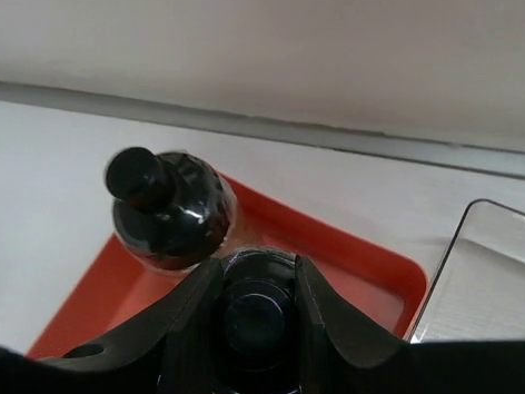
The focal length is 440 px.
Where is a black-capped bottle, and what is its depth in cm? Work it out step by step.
Position in the image: (177, 214)
Endpoints: (115, 228), (225, 180)
Span in pixels = √((225 - 115)² + (228 - 180)²) = 120 px
Real span ≈ 5.9 cm
Distance = focal length · real span / span in pixels = 440 · 5.9 / 120 = 21.6 cm
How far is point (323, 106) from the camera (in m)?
0.341
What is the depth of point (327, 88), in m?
0.321
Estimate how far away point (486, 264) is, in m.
0.283
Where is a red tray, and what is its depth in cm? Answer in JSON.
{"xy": [377, 278], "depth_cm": 28.5}
